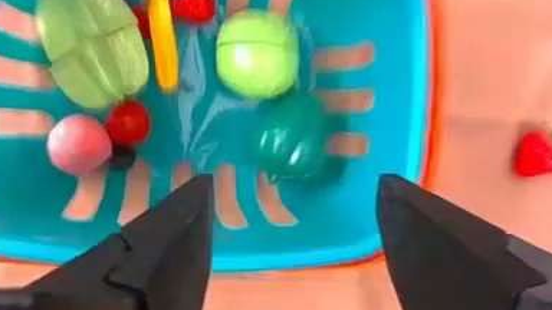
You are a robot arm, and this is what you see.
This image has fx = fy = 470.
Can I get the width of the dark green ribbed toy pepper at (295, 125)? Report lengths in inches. 1.7
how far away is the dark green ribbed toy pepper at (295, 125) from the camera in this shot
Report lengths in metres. 0.272
